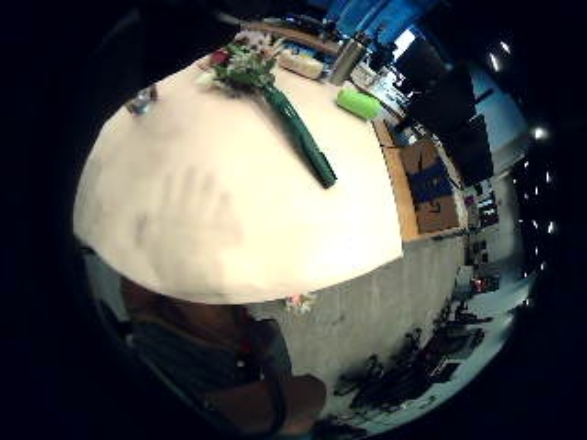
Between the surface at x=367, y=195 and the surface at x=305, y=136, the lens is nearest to the surface at x=305, y=136.
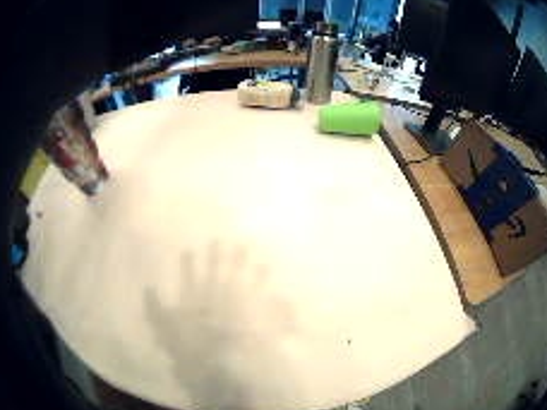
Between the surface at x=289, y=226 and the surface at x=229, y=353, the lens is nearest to the surface at x=229, y=353.
